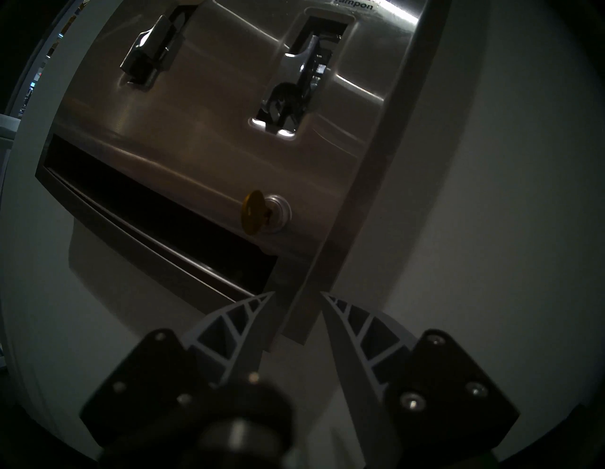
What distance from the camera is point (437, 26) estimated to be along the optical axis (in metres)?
0.173

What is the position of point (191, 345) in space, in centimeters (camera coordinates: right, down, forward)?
(-3.6, 3.8, 7.2)

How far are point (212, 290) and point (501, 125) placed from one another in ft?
0.895

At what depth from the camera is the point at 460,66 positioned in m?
0.176

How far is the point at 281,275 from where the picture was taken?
13.7 centimetres

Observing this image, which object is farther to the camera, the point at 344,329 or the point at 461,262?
the point at 461,262

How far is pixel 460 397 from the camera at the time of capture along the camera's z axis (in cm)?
4.8

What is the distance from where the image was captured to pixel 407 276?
0.184 m

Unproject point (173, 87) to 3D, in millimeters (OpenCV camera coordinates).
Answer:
(-98, -113, 161)

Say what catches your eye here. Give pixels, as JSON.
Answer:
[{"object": "brass key", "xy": [250, 213]}]

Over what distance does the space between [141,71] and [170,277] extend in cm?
16.1

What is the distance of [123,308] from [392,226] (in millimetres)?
281

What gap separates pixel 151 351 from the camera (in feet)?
0.214

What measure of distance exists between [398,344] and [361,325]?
0.021 m

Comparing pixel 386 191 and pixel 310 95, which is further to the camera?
pixel 386 191

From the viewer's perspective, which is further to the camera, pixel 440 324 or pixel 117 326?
pixel 117 326

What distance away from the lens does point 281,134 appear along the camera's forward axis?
147mm

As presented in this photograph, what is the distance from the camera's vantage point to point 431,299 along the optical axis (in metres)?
0.181
